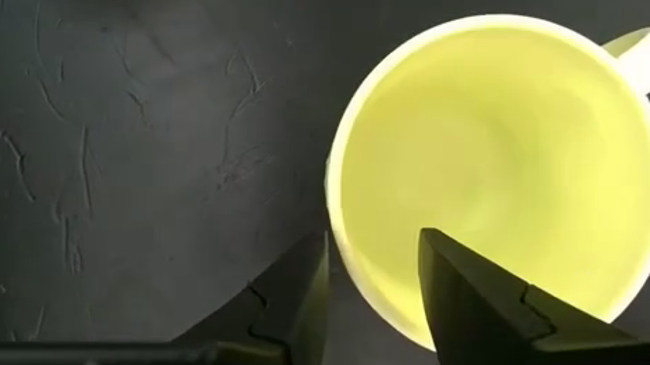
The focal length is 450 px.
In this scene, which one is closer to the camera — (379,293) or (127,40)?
(379,293)

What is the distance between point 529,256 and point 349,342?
9.5 cm

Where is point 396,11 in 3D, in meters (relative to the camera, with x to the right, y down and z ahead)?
(0.033, -0.079, 0.204)

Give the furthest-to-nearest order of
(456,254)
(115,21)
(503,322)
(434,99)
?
(115,21), (434,99), (456,254), (503,322)

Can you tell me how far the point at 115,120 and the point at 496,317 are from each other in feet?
0.605

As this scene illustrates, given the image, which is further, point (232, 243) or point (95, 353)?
point (232, 243)

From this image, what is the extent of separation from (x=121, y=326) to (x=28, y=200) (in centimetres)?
6.9

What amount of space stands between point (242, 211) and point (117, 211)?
55mm

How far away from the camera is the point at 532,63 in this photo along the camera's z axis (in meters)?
0.121

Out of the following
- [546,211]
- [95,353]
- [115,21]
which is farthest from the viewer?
[115,21]

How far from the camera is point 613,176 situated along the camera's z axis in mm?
121

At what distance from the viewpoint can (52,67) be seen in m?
0.198

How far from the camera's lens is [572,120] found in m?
0.128

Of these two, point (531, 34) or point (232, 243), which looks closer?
point (531, 34)

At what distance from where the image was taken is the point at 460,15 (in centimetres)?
20.6

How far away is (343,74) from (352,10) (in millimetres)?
30

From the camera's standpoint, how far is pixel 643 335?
211mm

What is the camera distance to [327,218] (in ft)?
0.668

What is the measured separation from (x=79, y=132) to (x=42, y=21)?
52mm

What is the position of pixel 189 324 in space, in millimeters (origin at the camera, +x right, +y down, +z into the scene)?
(-60, 63, 202)

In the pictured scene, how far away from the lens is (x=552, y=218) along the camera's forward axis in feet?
0.470

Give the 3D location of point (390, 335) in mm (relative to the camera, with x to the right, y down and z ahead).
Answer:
(30, 70, 206)

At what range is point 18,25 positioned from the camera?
197 mm
